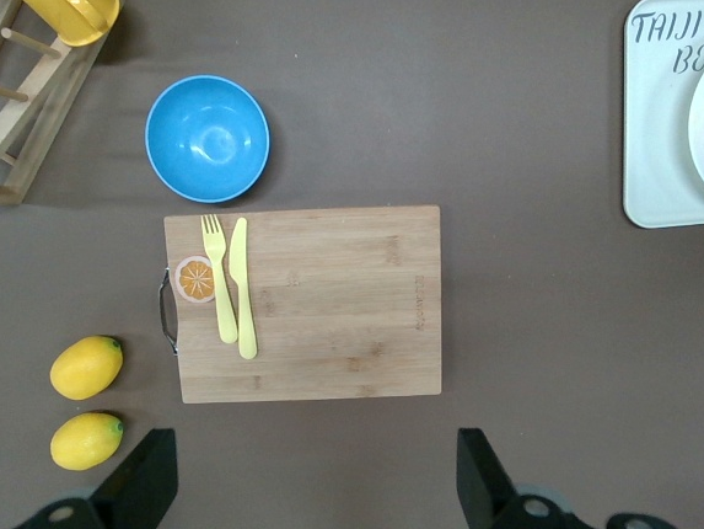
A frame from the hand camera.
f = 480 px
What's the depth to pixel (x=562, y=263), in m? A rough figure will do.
0.59 meters.

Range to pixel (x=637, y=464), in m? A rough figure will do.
0.64 meters.

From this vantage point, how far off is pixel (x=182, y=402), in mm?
615 millimeters.

